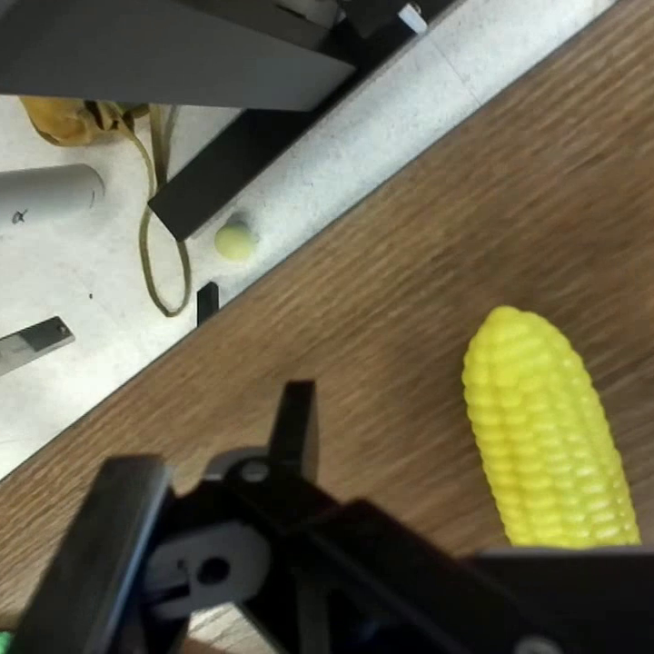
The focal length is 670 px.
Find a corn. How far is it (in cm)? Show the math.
Location: (551, 457)
Endpoints: (479, 450), (604, 414)
Apparent size = sqrt((604 - 479)^2 + (450 - 414)^2) = 130 px
Physical size: about 3.6 cm
Distance = focal length * physical size / apparent size = 670 * 3.6 / 130 = 18.6 cm
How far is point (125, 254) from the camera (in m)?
0.96
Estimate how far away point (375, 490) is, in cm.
20.9
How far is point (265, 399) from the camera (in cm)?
20.7
